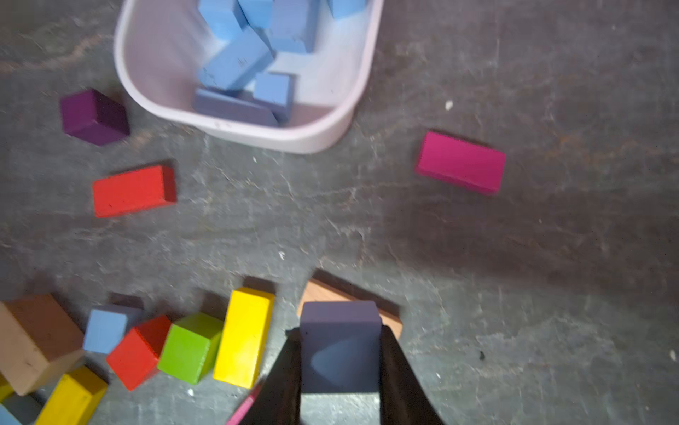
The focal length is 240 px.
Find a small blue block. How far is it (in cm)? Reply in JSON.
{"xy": [111, 319], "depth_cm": 18.3}
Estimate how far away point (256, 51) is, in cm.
19.8
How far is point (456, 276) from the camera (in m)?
0.186
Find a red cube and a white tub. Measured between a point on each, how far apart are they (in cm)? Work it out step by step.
Red cube: pixel (133, 357), depth ≈ 16.4 cm
White tub: pixel (166, 43), depth ≈ 17.9 cm
Offset across the image ≈ 21.3 cm
Depth offset = 17.9 - 16.4 = 1.5 cm
Total distance = √(offset across the image² + depth offset²) = √(21.3² + 1.5²) = 21.4 cm
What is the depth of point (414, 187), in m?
0.195
